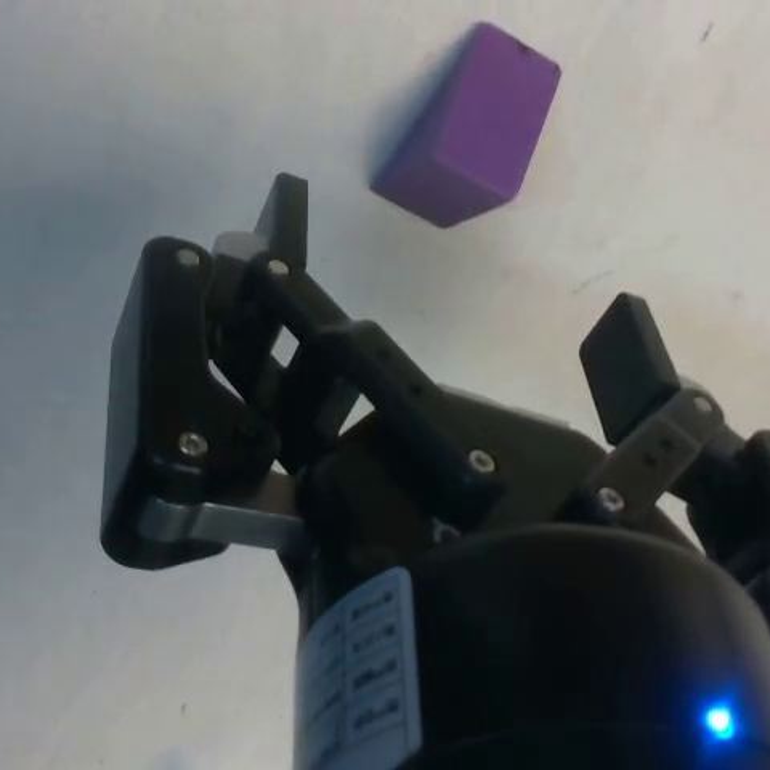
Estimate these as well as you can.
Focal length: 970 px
**Question:** How wide does the hand have to open to take the block, in millimeters? Roughly is fine.
**Answer:** 33 mm

**Question:** Length of the block (longest side), in millimeters? Roughly is fine.
**Answer:** 57 mm

**Question:** Work out how far the block is from the camera's viewpoint. (Unit: millimeters) Roughly is fine.
**Answer:** 265 mm

